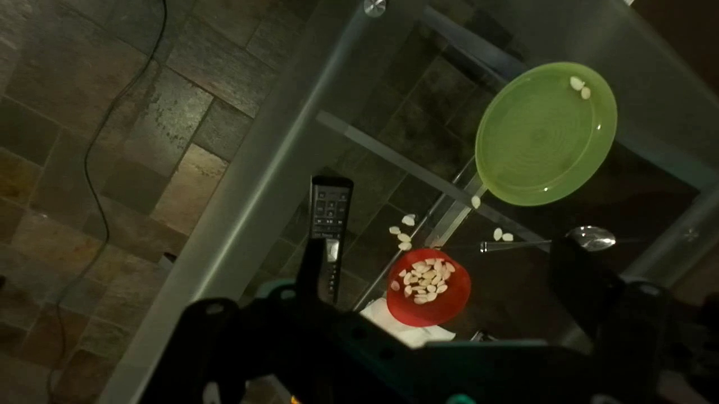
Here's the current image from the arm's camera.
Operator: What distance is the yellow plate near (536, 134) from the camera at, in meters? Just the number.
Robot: 0.531
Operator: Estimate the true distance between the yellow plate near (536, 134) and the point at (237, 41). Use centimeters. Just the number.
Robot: 90.1
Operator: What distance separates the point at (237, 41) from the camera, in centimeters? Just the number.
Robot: 113.3
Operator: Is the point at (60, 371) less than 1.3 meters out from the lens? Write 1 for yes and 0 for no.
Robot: 0
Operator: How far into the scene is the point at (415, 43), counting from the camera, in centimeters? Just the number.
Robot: 47.3
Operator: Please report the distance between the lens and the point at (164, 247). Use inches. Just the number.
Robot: 55.3
